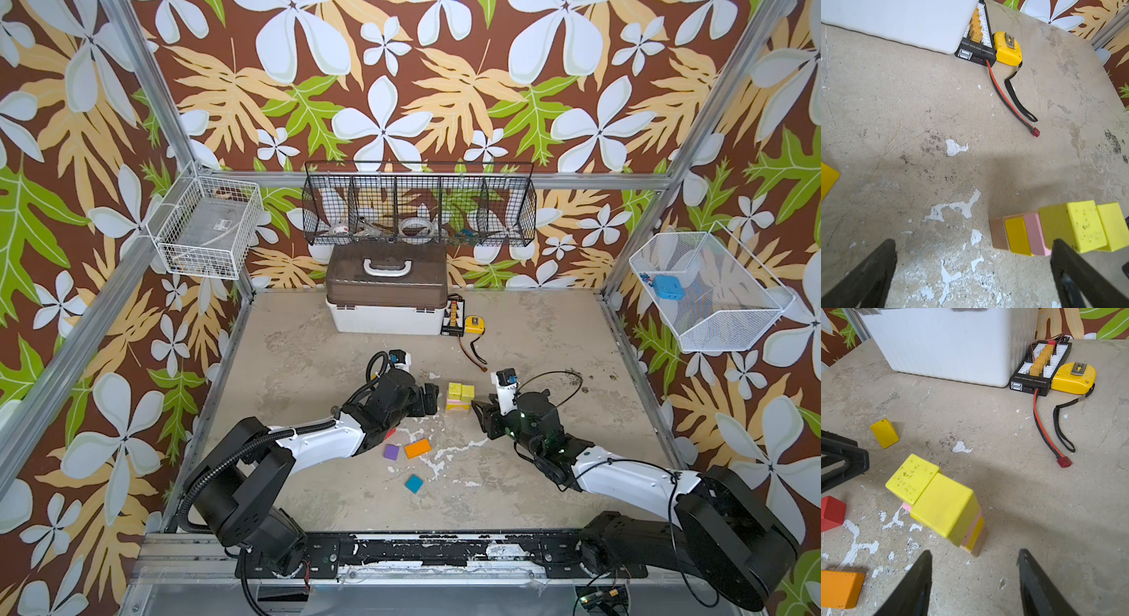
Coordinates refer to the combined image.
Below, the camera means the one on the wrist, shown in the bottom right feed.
**Give the straight-line distance between the yellow wedge at column 885, row 433 and the tool tip.
A. 201.1 cm
B. 102.5 cm
C. 52.3 cm
D. 26.6 cm**
D

